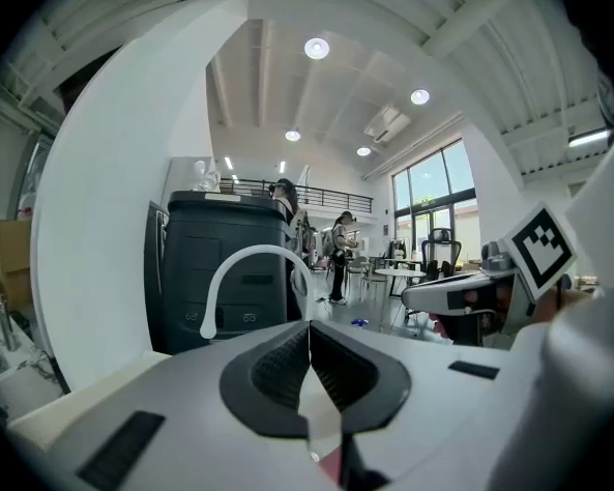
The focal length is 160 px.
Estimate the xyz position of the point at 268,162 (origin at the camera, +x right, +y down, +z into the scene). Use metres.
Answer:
(-1.437, -3.137, 5.352)

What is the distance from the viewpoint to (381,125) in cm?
392.5

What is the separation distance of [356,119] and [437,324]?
6141 mm

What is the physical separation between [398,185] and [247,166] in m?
5.993

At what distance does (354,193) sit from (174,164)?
241.81 inches

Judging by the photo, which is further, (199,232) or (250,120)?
(250,120)

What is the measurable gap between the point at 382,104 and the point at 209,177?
5.557m

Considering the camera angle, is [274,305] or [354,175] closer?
[274,305]

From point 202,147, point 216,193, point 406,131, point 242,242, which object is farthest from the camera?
point 406,131

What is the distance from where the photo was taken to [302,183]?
5.904m

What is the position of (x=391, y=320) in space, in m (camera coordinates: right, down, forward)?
(1.105, 0.983, 1.794)

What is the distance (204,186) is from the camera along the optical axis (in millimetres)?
504

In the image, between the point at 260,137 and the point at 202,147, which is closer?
the point at 202,147

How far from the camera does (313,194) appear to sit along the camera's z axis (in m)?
5.911

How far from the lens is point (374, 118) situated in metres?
3.917

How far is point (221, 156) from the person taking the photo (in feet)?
15.896

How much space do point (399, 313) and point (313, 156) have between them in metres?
5.836

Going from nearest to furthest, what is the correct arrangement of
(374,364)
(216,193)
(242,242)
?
(374,364) < (216,193) < (242,242)

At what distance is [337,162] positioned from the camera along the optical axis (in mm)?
5870

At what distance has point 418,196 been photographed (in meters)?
4.778

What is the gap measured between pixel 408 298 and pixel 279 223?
0.582 m

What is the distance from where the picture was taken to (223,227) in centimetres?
55.7

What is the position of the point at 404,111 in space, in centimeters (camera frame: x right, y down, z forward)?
(297.5, -405.5, 339.0)
